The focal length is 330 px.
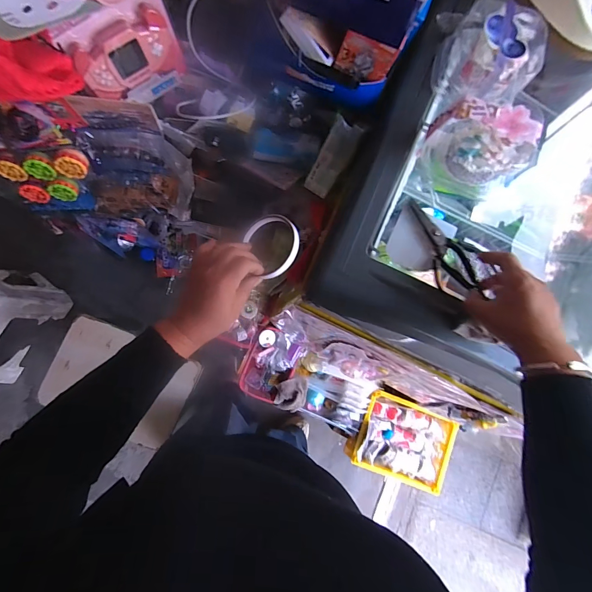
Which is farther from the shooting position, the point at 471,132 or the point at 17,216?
the point at 17,216

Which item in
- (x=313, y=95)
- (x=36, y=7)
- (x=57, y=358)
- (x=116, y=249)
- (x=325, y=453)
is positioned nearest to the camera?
(x=36, y=7)

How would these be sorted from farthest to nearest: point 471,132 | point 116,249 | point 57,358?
1. point 116,249
2. point 57,358
3. point 471,132

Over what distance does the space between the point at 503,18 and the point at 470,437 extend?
1.42 m

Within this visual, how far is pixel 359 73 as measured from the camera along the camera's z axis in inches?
19.14

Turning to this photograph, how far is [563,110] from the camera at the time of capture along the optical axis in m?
0.83

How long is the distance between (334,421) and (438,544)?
0.78 meters

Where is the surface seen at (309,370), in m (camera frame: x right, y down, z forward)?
(0.038, 0.229, 1.033)

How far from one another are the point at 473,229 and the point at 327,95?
16.49 inches

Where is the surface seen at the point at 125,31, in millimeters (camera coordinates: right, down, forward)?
(-236, -364, 438)

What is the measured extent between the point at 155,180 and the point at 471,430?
802 millimetres

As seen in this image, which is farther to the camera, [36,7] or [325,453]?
[325,453]

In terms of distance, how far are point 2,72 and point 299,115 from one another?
40.6cm

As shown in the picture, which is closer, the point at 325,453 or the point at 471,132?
the point at 471,132

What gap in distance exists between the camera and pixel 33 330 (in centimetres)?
103.1

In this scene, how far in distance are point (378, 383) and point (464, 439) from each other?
0.74m

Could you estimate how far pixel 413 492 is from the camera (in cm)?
135.7

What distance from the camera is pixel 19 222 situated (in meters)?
1.29

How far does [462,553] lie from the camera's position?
4.383 feet

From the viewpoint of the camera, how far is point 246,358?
0.97m

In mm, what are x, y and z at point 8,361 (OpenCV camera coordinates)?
(-931, 211, 999)

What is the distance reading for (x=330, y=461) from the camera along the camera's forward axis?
1254 millimetres

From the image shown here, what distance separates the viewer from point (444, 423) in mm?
1055
